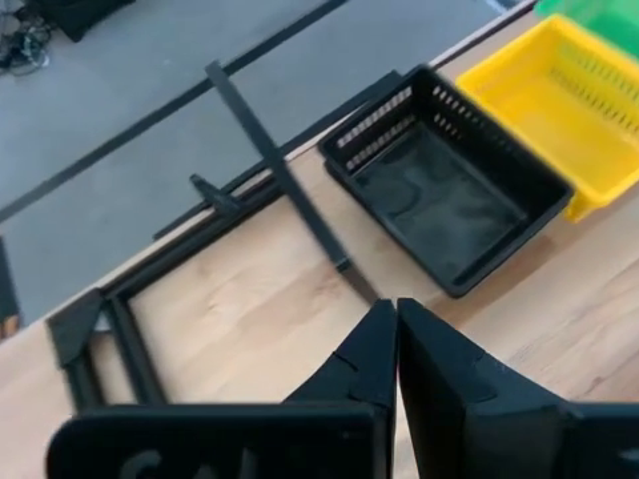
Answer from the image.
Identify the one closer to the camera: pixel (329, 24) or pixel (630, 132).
Pixel (630, 132) is in front.
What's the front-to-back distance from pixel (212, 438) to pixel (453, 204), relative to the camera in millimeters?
I'd say 336 mm.
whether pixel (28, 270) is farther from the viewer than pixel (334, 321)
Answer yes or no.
yes
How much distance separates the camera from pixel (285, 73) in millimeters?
I'd say 1825 mm.
